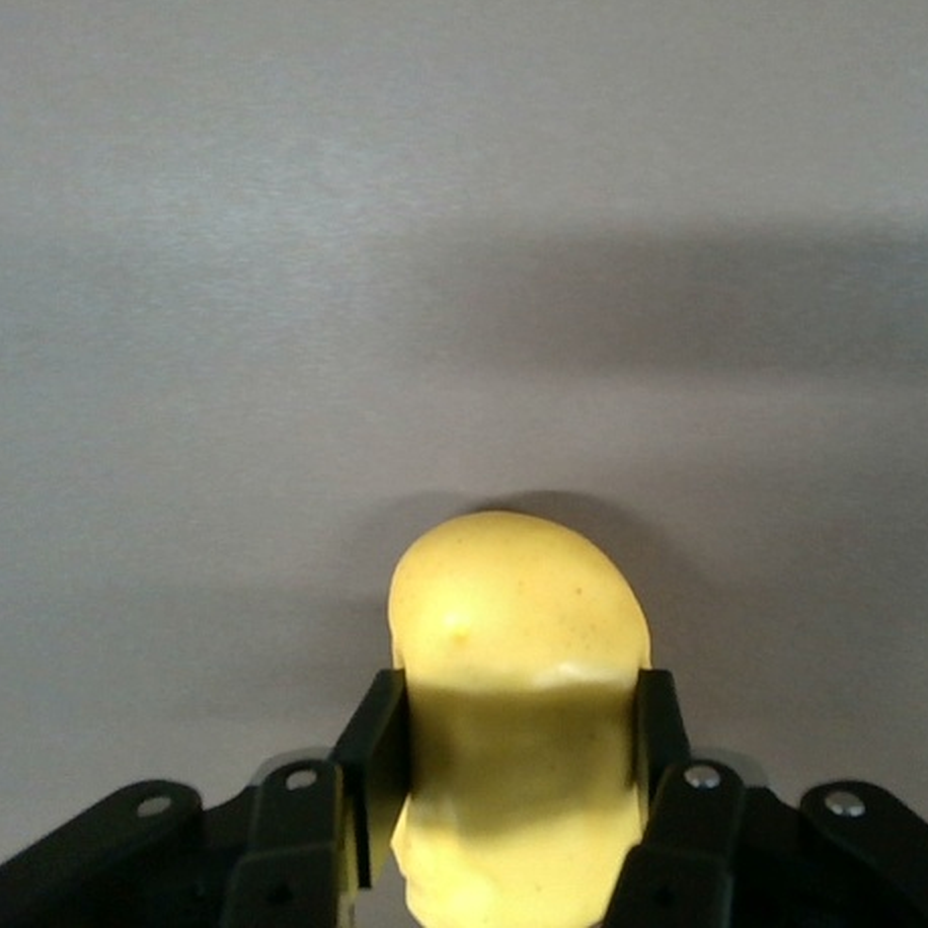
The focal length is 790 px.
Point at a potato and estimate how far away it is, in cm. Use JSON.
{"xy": [519, 633], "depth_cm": 13.6}
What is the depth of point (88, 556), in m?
0.18
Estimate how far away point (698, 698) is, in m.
0.18
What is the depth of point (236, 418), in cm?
17.0
